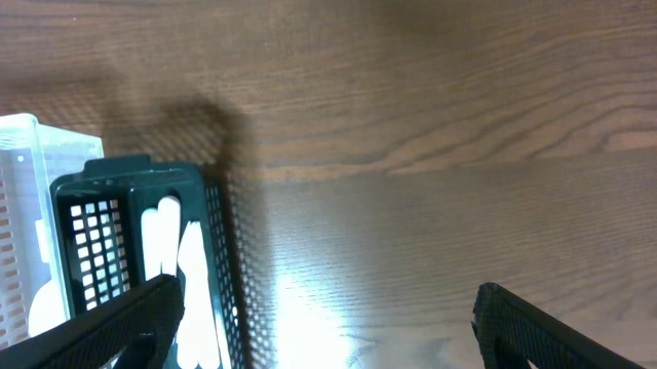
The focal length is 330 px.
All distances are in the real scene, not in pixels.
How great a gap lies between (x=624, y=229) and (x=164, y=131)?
493mm

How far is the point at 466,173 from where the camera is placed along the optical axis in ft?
1.134

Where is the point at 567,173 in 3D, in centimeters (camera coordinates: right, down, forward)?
(25.1, -1.0, 34.3)

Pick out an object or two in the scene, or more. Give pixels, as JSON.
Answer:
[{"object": "mesh bin", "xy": [222, 255]}]

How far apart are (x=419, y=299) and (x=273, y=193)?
0.192m

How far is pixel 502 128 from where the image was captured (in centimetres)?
34.2

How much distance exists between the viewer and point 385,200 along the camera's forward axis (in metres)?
0.349

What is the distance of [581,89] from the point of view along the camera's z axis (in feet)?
1.109

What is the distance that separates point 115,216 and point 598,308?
1.671 ft

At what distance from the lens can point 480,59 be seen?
339mm

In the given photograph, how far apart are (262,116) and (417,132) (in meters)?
0.162

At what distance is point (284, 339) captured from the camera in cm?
36.0

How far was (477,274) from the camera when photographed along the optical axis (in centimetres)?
35.1

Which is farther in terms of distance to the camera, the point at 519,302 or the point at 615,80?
the point at 615,80

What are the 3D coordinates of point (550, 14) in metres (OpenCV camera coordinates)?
(0.229, -0.171, 0.335)

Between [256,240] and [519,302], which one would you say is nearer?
[519,302]

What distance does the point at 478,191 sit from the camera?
346 mm
